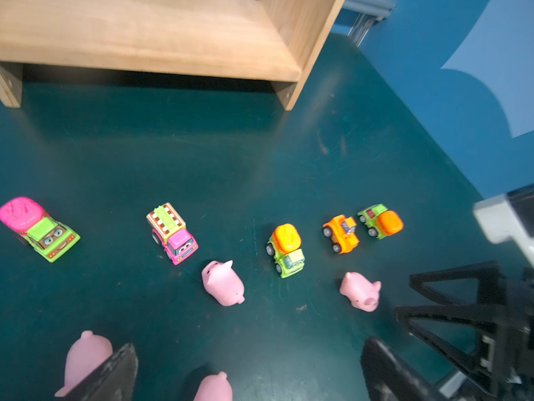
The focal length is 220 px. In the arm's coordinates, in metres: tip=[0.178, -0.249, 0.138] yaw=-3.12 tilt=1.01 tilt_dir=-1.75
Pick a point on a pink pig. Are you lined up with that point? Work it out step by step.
Pink pig: pixel (222, 283)
Going straight down, the gripper lands at: (201, 356)
Error right in the image ≈ 0.010 m
Error up in the image ≈ 0.056 m
Image right, in the arm's axes = (cos(yaw), sin(yaw)) = (cos(-3.12), sin(-3.12)) = (-1.000, -0.022)
Image up, in the arm's axes = (-sin(yaw), cos(yaw)) = (0.022, -1.000)
Move = error right * image right + error up * image up = 0.010 * (-1.000, -0.022) + 0.056 * (0.022, -1.000) = (-0.009, -0.056) m
New position = tip + move = (0.178, -0.249) + (-0.009, -0.056) = (0.169, -0.305) m
Distance to move = sqrt((-0.009)^2 + (-0.056)^2) = 0.057 m
Lined up (within 0.02 m)? 0.057 >= 0.02, so no
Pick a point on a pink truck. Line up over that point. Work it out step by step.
Pink truck: pixel (171, 234)
Going straight down, the gripper lands at: (201, 356)
Error right in the image ≈ -0.042 m
Error up in the image ≈ 0.093 m
Image right, in the arm's axes = (cos(yaw), sin(yaw)) = (cos(-3.12), sin(-3.12)) = (-1.000, -0.022)
Image up, in the arm's axes = (-sin(yaw), cos(yaw)) = (0.022, -1.000)
Move = error right * image right + error up * image up = -0.042 * (-1.000, -0.022) + 0.093 * (0.022, -1.000) = (0.044, -0.092) m
New position = tip + move = (0.178, -0.249) + (0.044, -0.092) = (0.222, -0.341) m
Distance to move = sqrt(0.044^2 + (-0.092)^2) = 0.102 m
Lined up before the move (within 0.02 m)? 0.102 >= 0.02, so no
